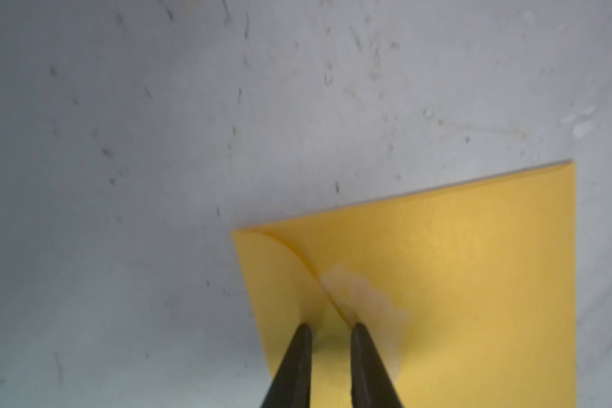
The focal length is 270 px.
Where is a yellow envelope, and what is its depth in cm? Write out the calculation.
Location: (447, 266)
Edges: (250, 299), (574, 297)
Size in the image = sqrt((574 - 250)**2 + (299 - 297)**2) = 324 px
Real size ~ 11.2 cm
Distance = focal length * real size / size in the image = 270 * 11.2 / 324 = 9.3 cm
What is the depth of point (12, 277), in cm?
9.2
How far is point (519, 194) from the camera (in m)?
0.088
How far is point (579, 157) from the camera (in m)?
0.086
